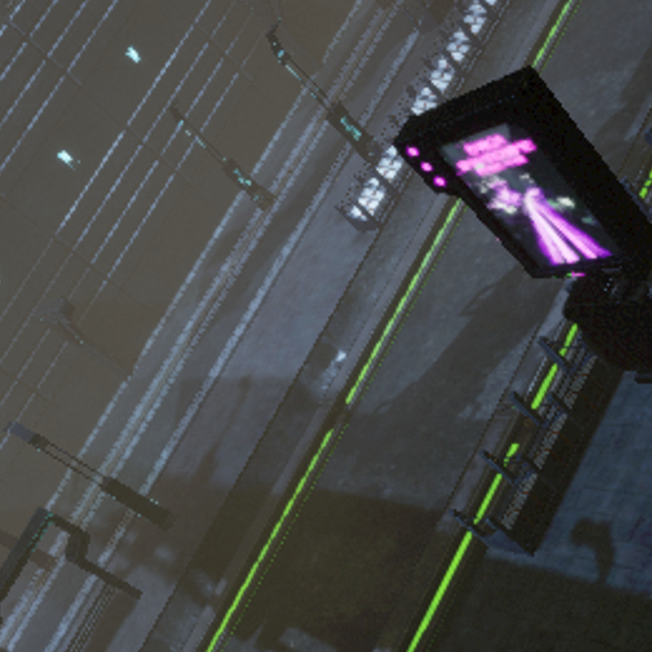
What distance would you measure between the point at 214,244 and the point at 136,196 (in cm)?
403

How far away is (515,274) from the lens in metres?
21.4

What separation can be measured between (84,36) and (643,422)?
30.6 m

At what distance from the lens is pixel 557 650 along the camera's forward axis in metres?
12.0

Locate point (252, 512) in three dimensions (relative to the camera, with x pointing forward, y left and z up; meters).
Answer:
(22.34, 2.14, -5.40)

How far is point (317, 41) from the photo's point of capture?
43.4 m

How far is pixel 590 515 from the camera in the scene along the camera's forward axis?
1334cm

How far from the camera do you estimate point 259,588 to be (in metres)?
20.4

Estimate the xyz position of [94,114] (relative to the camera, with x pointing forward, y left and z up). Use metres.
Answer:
(36.48, 10.21, 8.87)

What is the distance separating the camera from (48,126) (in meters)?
35.1

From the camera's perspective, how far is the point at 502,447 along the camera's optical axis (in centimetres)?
1648

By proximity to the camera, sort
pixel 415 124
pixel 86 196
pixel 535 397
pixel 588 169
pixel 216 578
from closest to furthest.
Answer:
pixel 588 169, pixel 415 124, pixel 535 397, pixel 216 578, pixel 86 196

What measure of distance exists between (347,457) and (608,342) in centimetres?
915

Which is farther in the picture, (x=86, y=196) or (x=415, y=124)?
(x=86, y=196)

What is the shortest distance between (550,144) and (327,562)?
11.7 m

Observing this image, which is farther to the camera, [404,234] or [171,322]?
[171,322]

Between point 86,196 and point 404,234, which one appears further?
point 86,196

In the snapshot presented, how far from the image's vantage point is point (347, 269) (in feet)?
85.4

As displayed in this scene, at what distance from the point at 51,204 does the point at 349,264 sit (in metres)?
15.7

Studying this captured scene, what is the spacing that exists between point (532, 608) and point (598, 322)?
4.73m

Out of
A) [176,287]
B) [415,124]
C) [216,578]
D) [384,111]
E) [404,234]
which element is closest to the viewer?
[415,124]

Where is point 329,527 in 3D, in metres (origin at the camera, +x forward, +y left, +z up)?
(19.96, -0.08, -5.20)

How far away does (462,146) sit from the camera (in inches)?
472
